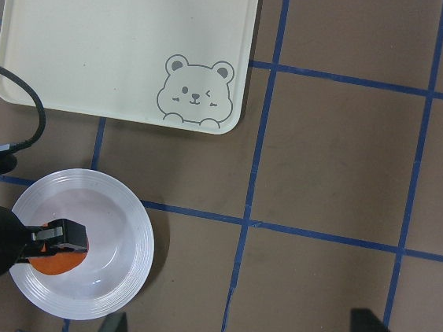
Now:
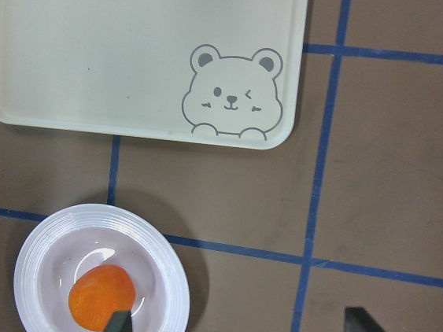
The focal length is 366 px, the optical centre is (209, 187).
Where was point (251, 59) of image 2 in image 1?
[211, 68]
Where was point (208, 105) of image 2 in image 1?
[177, 99]
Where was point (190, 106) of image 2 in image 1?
[163, 99]
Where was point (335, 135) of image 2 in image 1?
[269, 128]
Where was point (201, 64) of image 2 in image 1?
[173, 69]
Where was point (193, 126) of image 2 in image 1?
[165, 114]
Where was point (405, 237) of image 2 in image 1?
[317, 205]
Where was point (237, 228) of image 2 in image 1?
[194, 195]
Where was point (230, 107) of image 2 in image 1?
[194, 102]
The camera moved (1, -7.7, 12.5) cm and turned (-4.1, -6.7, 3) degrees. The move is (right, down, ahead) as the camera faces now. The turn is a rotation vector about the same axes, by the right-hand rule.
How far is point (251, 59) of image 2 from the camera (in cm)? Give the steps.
In image 1: (211, 68)
Lens distortion: small
Corrected for the turn = (211, 68) rotated by (4.1, 6.7, -3) degrees = (247, 36)
Disparity in y = 36 - 59 = -23 px
Pixels from centre = 36 - 187 = -151 px
Depth = (focal length * move down - pixels from centre * move ahead) / disparity = (366 * (-7.7) - (-151) * 12.5) / (-23) = (-2818.2 - (-1887.5)) / (-23) = -930.7 / (-23) = 40.5 cm
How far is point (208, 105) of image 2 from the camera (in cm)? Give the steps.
In image 1: (177, 99)
Lens distortion: small
Corrected for the turn = (177, 99) rotated by (4.1, 6.7, -3) degrees = (214, 72)
Disparity in y = 72 - 105 = -33 px
Pixels from centre = 72 - 187 = -115 px
Depth = (focal length * move down - pixels from centre * move ahead) / disparity = (366 * (-7.7) - (-115) * 12.5) / (-33) = (-2818.2 - (-1437.5)) / (-33) = -1380.7 / (-33) = 41.8 cm
